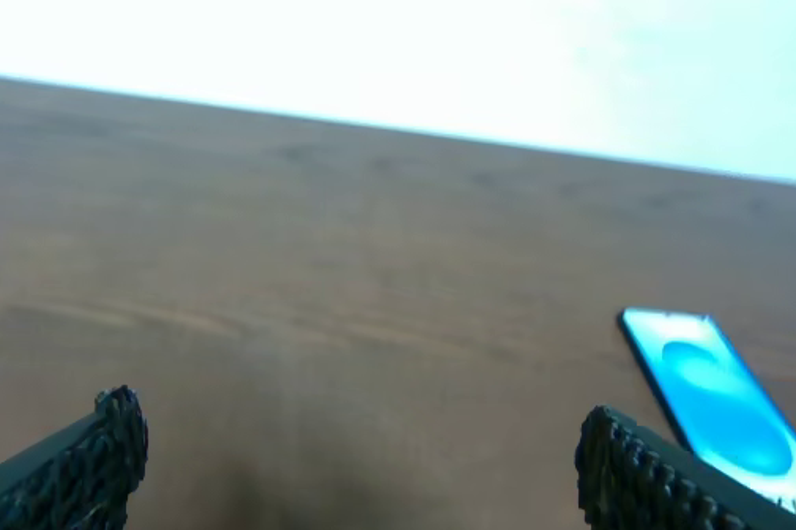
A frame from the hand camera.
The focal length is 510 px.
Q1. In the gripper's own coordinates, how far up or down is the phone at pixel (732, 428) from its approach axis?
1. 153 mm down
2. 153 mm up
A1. 1

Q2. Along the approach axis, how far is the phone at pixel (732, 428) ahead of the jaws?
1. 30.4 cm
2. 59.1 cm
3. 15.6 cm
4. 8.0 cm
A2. 3

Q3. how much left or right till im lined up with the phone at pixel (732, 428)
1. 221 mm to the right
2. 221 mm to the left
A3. 1

